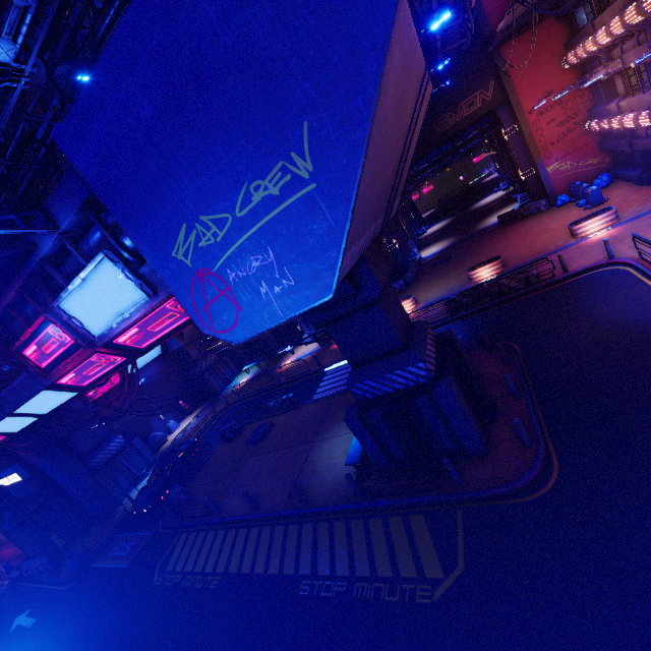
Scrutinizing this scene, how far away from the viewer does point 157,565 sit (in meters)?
15.5

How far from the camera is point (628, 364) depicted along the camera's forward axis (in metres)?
10.6

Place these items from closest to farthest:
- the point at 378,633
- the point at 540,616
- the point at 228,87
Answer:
the point at 228,87, the point at 540,616, the point at 378,633

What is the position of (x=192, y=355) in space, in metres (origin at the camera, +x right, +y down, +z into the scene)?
(-14.27, 3.23, 35.00)

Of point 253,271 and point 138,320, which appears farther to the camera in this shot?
point 138,320

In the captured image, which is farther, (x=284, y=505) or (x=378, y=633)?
(x=284, y=505)

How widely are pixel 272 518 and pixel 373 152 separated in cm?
1401

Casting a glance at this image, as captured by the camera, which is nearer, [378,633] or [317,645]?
[378,633]

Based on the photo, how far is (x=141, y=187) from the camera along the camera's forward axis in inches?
282

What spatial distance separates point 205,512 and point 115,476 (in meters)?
13.0

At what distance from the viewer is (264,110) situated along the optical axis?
5633mm

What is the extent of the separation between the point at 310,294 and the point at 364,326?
4.00 m

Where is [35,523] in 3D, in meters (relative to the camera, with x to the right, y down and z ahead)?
(-16.66, 11.35, 18.67)

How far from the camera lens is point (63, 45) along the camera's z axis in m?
19.3

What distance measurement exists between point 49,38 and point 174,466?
22.1 m

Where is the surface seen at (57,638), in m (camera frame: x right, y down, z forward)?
(-12.30, 14.35, 14.94)

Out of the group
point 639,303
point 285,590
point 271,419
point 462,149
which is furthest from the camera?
point 462,149

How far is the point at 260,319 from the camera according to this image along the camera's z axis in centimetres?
780

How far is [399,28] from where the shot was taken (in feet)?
17.0

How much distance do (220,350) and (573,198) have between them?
1438 inches

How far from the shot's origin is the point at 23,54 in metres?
29.7

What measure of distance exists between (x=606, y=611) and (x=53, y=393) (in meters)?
19.4

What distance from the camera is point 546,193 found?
26922 mm
